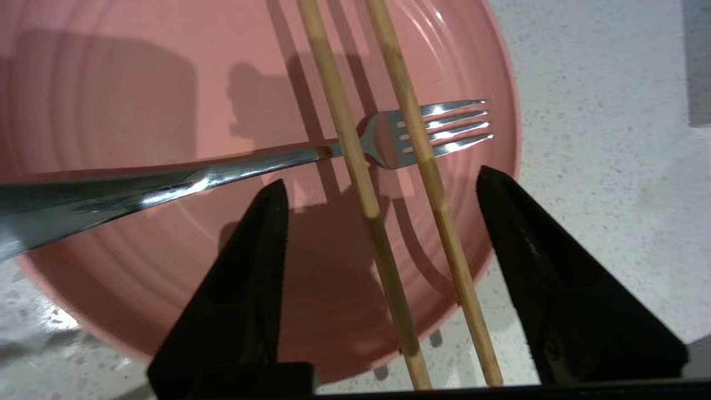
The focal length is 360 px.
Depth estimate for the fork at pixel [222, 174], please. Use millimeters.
Approximately 134 mm.
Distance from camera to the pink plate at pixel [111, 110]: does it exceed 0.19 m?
No.
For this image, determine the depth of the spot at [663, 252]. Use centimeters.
Approximately 28.3 cm.
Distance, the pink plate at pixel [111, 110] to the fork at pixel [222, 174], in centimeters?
Approximately 4.5 cm.
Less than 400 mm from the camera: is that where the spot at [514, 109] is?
Yes.
